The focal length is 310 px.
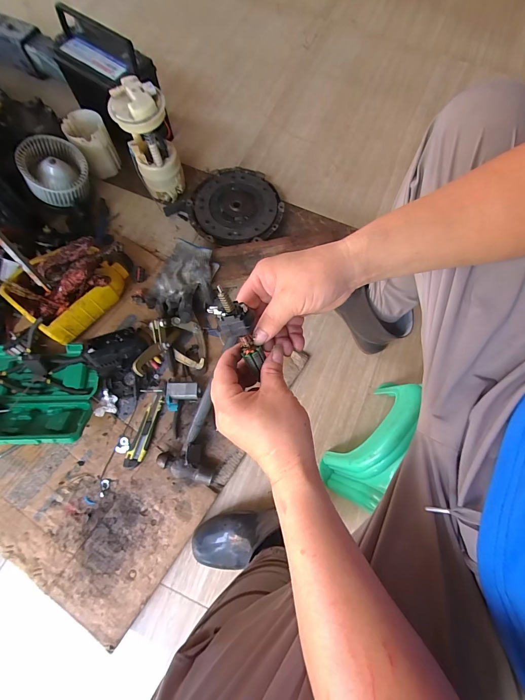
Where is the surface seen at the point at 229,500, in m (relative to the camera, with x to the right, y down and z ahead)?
(-0.069, 0.318, 0.655)

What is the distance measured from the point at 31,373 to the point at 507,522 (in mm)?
859

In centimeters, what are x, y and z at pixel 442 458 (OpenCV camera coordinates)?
(19.6, 11.8, 33.8)

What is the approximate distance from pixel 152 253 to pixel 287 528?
2.530 ft

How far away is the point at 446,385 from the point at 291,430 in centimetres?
21.0

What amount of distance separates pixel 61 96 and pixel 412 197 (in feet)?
4.260

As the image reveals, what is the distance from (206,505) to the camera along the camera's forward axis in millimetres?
644

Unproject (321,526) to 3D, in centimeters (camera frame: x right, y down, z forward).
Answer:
(4.6, 13.6, 23.9)

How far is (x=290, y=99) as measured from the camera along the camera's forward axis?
100.4 cm

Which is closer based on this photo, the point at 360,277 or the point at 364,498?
the point at 360,277

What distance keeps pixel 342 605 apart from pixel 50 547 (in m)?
0.668

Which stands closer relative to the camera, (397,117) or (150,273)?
(150,273)

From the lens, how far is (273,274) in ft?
0.968

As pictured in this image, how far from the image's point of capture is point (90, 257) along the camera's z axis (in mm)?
665

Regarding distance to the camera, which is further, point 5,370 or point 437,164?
point 5,370

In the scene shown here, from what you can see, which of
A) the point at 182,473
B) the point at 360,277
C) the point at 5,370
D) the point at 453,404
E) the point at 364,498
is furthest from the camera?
the point at 5,370

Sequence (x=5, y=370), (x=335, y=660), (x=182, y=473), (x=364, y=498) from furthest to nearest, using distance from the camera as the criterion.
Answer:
(x=5, y=370)
(x=182, y=473)
(x=364, y=498)
(x=335, y=660)

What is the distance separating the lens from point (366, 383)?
73.3 cm

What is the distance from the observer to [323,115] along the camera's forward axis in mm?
941

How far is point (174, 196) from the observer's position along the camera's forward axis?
862 mm

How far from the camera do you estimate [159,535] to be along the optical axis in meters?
0.630

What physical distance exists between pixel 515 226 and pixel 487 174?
0.051 metres

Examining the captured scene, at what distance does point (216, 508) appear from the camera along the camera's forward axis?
64.6 cm
